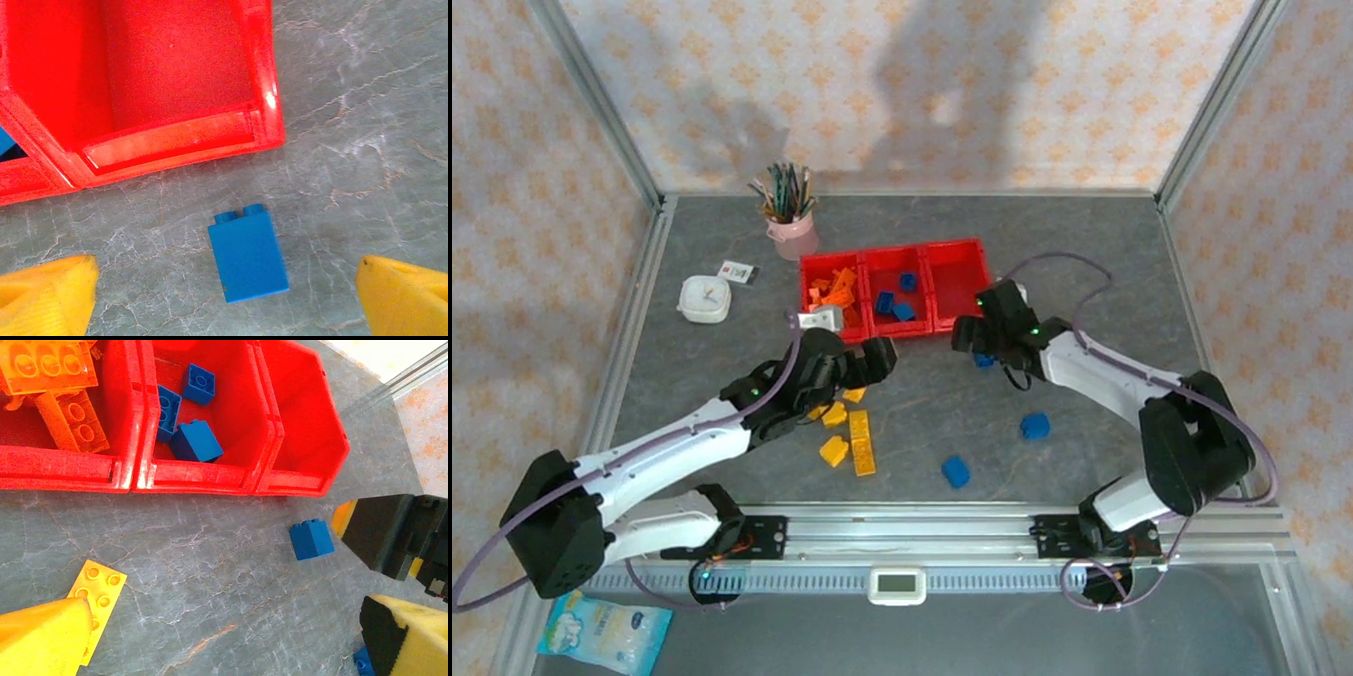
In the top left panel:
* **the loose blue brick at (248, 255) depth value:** 13.4 cm.
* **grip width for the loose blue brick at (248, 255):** 3.2 cm.
